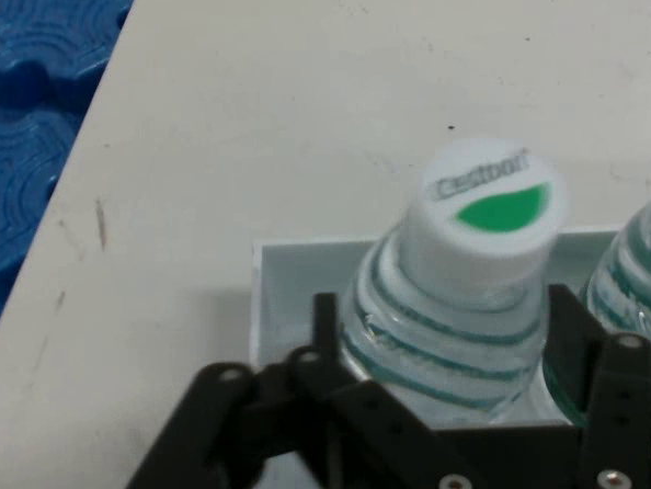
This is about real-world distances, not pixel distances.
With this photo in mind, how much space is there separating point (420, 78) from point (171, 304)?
20.5 cm

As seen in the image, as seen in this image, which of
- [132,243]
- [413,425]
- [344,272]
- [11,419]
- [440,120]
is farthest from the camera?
[440,120]

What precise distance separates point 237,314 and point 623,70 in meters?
0.28

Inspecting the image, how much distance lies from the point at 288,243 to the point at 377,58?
208mm

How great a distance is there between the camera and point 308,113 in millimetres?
398

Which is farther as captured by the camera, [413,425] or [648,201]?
[648,201]

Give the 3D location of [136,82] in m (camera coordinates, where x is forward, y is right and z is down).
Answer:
(0.412, -0.117, -0.100)

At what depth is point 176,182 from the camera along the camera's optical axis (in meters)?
0.37

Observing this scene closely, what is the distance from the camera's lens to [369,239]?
0.26 meters

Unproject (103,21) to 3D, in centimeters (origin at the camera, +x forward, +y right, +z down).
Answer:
(48.1, -15.9, -16.0)

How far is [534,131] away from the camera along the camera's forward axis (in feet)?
1.27

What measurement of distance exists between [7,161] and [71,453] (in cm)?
20.6

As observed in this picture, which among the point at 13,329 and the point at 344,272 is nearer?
the point at 344,272

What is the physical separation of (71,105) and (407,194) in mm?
256

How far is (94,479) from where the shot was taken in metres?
0.29

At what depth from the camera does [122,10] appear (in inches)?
19.16

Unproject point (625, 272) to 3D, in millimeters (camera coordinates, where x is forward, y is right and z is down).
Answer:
(203, 91, 9)

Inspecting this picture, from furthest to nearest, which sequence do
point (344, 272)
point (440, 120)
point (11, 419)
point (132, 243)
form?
point (440, 120) → point (132, 243) → point (11, 419) → point (344, 272)

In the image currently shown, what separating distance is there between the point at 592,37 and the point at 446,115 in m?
0.12

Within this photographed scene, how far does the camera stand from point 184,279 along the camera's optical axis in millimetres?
340

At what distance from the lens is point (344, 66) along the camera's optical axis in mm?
417

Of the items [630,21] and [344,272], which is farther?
[630,21]

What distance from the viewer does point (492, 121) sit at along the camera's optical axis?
15.42 inches
